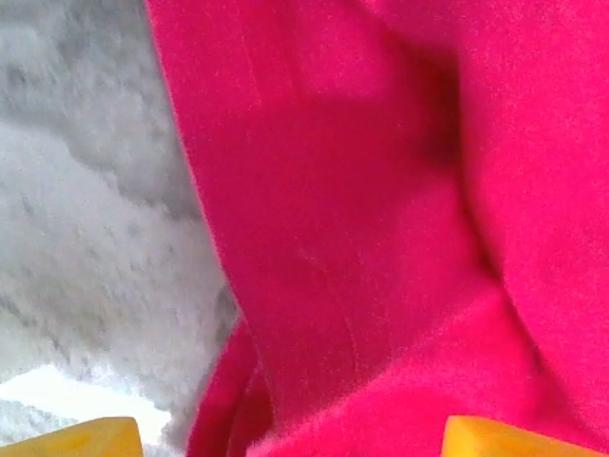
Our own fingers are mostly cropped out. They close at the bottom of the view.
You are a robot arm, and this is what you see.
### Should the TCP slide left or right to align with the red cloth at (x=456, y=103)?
right

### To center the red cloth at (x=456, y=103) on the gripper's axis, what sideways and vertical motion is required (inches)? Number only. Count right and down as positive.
1.2, -1.9

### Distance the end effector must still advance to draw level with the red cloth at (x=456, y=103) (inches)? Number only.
1.5

